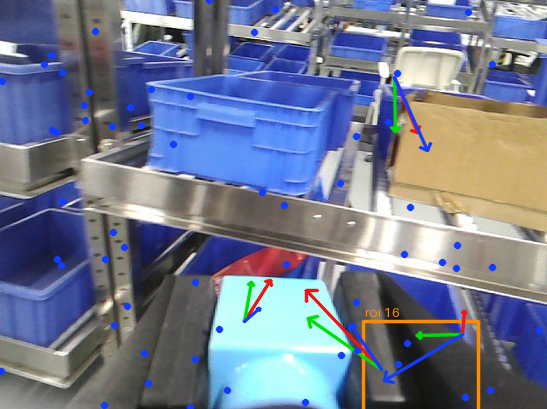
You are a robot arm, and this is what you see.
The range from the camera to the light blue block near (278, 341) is 8.6 cm.
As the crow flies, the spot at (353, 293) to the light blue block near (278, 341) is 2.5 cm.
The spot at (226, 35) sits 132.1 cm from the camera.
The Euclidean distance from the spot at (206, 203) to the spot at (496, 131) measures 53.3 cm.
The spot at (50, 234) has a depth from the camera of 157.2 cm.
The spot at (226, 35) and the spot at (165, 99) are 62.6 cm apart.
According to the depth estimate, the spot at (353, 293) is 10.1 cm from the camera.
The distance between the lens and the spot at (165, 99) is 78.3 cm.
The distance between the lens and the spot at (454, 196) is 82.4 cm.
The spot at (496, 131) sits 76.6 cm from the camera.
